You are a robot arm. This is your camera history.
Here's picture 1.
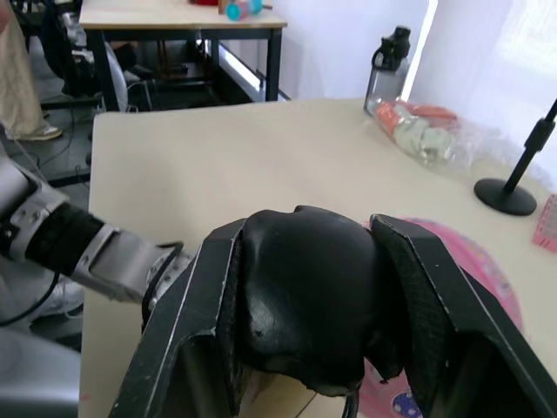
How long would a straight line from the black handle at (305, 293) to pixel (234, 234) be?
around 0.022 m
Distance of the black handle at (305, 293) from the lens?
around 0.068 m
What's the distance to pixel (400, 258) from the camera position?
around 0.074 m
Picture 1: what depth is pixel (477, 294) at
around 0.061 m
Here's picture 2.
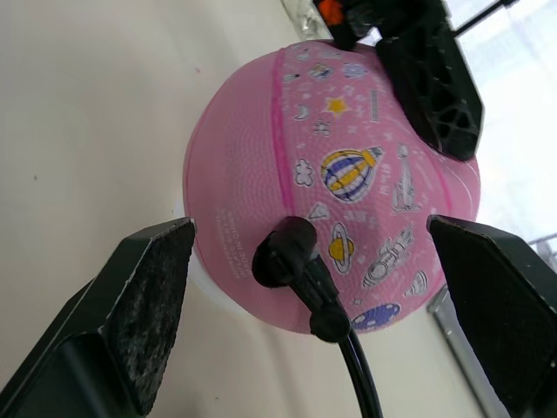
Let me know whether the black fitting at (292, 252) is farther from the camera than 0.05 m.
yep
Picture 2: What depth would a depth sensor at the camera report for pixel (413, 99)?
around 0.141 m
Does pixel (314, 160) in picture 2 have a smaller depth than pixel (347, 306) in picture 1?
nope
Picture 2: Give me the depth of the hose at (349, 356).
around 0.120 m
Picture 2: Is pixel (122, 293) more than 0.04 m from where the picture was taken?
yep
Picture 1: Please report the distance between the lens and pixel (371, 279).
around 0.072 m
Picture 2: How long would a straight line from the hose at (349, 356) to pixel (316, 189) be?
around 0.062 m
